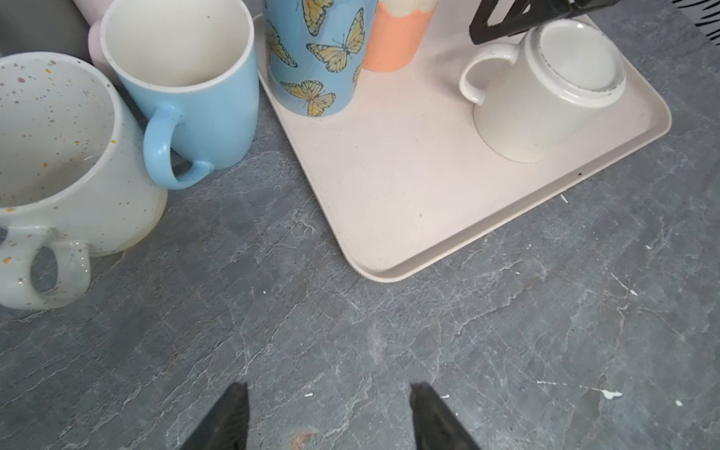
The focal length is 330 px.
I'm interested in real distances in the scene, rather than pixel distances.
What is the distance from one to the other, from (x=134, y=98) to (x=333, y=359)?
0.199m

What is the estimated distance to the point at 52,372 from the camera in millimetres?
195

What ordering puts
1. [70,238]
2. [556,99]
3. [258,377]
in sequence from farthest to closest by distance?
[556,99], [258,377], [70,238]

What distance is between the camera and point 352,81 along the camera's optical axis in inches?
10.72

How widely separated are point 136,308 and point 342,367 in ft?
0.486

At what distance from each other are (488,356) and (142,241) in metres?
0.269

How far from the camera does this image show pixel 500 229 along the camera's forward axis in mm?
295

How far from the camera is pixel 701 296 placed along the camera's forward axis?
0.313 meters

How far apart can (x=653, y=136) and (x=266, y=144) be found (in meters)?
0.380

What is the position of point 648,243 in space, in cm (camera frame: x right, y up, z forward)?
(25.8, -1.4, 32.1)

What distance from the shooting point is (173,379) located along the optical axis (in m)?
0.208

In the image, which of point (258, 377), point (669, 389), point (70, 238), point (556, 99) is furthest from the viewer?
point (669, 389)

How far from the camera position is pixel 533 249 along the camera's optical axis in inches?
11.61

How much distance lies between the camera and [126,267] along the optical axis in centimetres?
22.3

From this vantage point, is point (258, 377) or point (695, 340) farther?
point (695, 340)

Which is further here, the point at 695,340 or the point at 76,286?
the point at 695,340

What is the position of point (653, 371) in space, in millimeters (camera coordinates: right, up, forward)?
(227, -106, 281)

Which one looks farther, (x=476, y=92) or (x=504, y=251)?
(x=476, y=92)

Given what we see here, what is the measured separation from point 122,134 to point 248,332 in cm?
14.1

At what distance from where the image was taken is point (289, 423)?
215mm

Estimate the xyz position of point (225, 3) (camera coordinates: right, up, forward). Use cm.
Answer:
(-8.4, 12.9, 19.2)

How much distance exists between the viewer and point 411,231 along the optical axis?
0.274 m

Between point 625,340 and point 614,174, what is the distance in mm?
148
